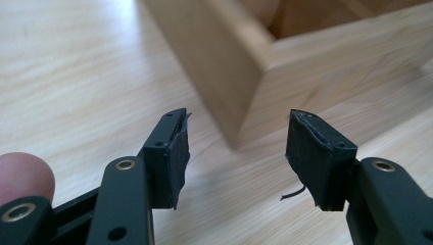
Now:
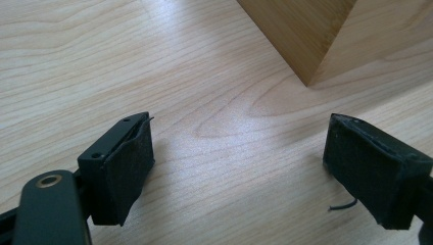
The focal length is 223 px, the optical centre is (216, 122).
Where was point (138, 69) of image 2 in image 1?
[85, 131]
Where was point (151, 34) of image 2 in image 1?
[101, 95]
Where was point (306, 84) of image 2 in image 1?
[232, 146]
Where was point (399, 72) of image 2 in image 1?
hidden
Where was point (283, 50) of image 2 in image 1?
[214, 117]
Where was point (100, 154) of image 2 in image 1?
on the gripper
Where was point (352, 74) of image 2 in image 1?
[269, 138]
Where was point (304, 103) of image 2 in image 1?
[229, 165]
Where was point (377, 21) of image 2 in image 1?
[276, 109]
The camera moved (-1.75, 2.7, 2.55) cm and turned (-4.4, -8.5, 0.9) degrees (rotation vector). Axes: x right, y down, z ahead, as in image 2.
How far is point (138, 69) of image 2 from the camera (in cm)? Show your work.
Same point in image 1: (85, 131)
Lens distortion: small
Corrected for the turn = (85, 131) rotated by (4.4, 8.5, -0.9) degrees = (126, 115)
Shift in y = 115 - 69 = 46 px
Pixels from centre = 115 - 122 = -7 px
Depth = (focal length * move down - pixels from centre * move ahead) / shift = (223 * 2.7 - (-7) * 2.55) / 46 = (602.1 - (-17.85)) / 46 = 619.95 / 46 = 13.5 cm
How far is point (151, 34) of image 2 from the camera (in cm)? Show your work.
Same point in image 1: (101, 95)
Lens distortion: small
Corrected for the turn = (101, 95) rotated by (4.4, 8.5, -0.9) degrees = (139, 81)
Shift in y = 81 - 34 = 47 px
Pixels from centre = 81 - 122 = -41 px
Depth = (focal length * move down - pixels from centre * move ahead) / shift = (223 * 2.7 - (-41) * 2.55) / 47 = (602.1 - (-104.55)) / 47 = 706.65 / 47 = 15.0 cm
